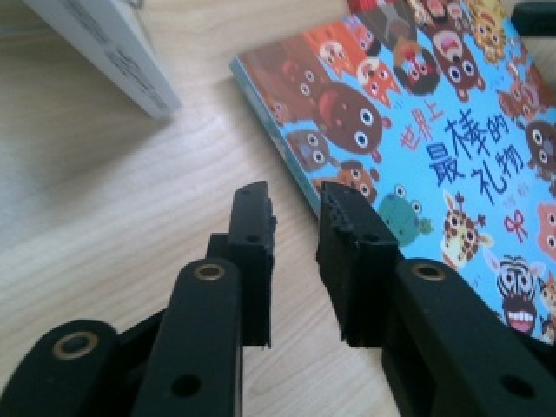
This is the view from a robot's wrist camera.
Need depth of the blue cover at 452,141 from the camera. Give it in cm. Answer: 25.6 cm.
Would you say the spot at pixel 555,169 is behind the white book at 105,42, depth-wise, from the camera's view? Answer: Yes.
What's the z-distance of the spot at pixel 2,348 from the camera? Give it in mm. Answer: 137 mm.
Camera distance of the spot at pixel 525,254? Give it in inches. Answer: 10.5 in.
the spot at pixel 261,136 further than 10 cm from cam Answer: Yes.
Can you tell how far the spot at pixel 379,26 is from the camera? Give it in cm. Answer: 24.8 cm.
